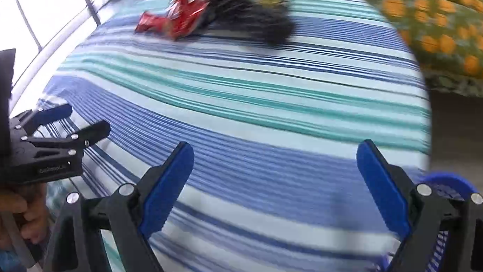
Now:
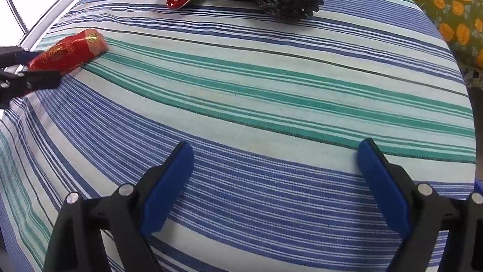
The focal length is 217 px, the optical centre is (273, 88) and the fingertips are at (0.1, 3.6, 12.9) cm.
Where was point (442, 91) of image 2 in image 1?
[397, 94]
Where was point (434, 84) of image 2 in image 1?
[390, 90]
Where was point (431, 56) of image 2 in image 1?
[393, 67]
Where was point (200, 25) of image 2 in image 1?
[203, 50]
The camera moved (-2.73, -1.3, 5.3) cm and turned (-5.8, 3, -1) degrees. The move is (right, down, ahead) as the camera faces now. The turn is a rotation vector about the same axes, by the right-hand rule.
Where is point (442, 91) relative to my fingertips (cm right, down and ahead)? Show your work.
In image 1: (397, 94)
Lens distortion: too large to triangulate
Depth by eye ≈ 13.7 cm
Right of the camera ≈ 13.9 cm
Down from the camera ≈ 0.3 cm
Offset = (right, down, depth) - fingertips = (13.9, 0.3, 13.7) - (0.1, 3.6, 12.9) = (13.8, -3.3, 0.8) cm
Between the fingers? no
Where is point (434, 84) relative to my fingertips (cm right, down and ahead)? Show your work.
In image 1: (390, 90)
Lens distortion: too large to triangulate
Depth by eye ≈ 14.1 cm
Right of the camera ≈ 13.2 cm
Down from the camera ≈ -0.3 cm
Offset = (right, down, depth) - fingertips = (13.2, -0.3, 14.1) - (0.1, 3.6, 12.9) = (13.1, -3.9, 1.2) cm
Between the fingers? no
